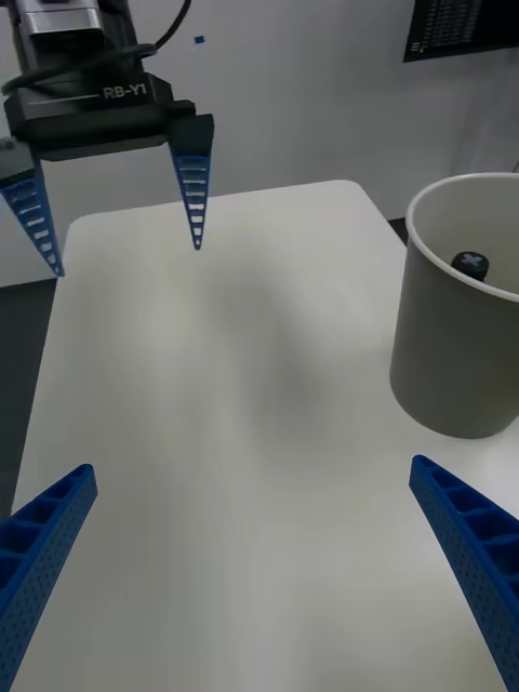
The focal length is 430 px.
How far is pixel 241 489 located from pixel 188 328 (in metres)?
0.263

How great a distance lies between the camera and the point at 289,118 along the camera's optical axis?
1.623 m

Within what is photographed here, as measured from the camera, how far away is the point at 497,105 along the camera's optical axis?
1.759 metres

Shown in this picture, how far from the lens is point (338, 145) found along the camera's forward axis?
5.738 feet

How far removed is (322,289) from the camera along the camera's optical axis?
2.223ft

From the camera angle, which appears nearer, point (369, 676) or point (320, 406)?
point (369, 676)

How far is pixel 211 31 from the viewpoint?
1.371 metres

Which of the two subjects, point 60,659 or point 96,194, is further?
point 96,194

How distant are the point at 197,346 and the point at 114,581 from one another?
309mm

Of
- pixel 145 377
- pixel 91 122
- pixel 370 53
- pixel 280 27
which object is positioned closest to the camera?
pixel 91 122

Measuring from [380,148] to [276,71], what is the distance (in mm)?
564

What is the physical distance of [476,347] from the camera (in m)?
0.368

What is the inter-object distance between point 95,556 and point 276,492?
19.1 cm

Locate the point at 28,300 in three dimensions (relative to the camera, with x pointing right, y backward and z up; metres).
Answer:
(-1.003, -1.871, 0.220)

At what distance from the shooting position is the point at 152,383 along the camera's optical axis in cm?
56.2

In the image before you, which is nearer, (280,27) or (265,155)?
(280,27)

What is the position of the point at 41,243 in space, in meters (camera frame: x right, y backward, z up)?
(-0.157, -0.311, 0.078)

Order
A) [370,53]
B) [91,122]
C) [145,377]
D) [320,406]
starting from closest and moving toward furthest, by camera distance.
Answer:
[91,122] < [320,406] < [145,377] < [370,53]

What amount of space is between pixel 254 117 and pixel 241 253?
43.23 inches

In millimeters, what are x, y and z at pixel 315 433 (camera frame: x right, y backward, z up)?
(71, -505, -99)

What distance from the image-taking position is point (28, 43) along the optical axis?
0.284 metres

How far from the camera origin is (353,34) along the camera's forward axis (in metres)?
1.458

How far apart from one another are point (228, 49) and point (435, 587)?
162.4 centimetres
